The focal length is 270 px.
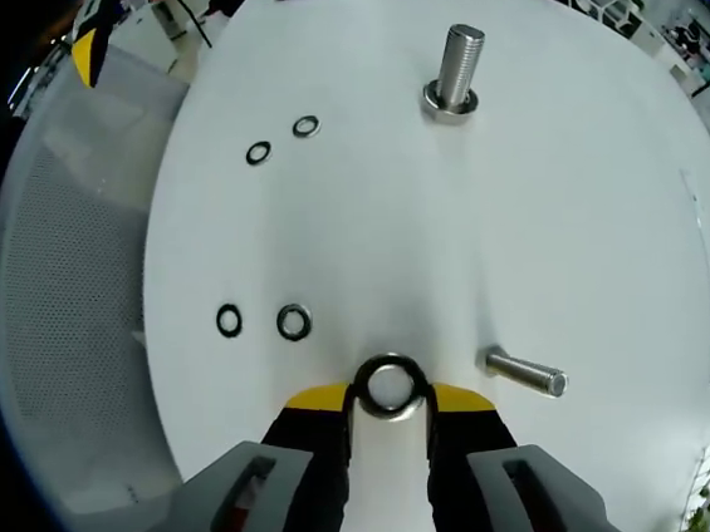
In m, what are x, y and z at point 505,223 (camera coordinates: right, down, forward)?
(0.082, -0.024, 0.129)

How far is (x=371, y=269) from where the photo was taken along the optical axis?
0.434 feet

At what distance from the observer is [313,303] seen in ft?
0.43

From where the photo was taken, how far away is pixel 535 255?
0.405ft

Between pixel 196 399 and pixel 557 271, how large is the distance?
228mm

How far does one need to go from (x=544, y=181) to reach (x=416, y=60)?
135mm

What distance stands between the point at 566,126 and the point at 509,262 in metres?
0.14

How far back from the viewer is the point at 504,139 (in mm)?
139

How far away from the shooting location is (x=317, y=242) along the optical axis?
0.14m

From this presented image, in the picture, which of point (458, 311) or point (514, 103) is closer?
point (458, 311)

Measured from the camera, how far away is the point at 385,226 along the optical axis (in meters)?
0.14

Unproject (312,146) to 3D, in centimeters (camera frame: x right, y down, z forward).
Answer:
(-2.7, -7.4, 15.2)

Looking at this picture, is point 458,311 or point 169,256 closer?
point 458,311

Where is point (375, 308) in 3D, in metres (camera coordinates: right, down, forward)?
(0.010, 0.020, 0.128)

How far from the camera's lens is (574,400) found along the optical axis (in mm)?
102

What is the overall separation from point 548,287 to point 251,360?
0.17 metres

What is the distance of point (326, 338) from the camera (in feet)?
0.42

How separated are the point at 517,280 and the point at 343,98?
160mm

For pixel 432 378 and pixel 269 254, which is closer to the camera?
pixel 432 378

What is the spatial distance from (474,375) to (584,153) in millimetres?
183

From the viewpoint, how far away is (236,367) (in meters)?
0.13
